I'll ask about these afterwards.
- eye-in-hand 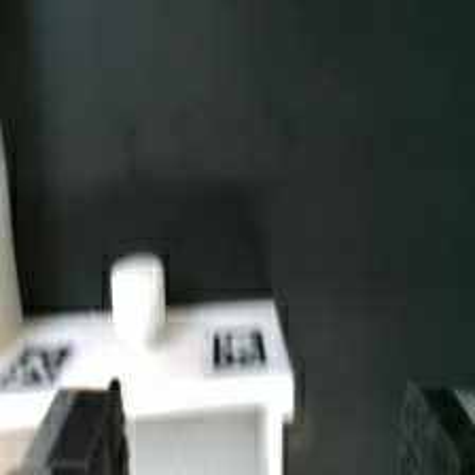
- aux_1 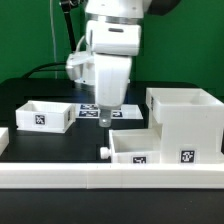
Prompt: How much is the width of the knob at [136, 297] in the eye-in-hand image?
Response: roughly 0.8 inches

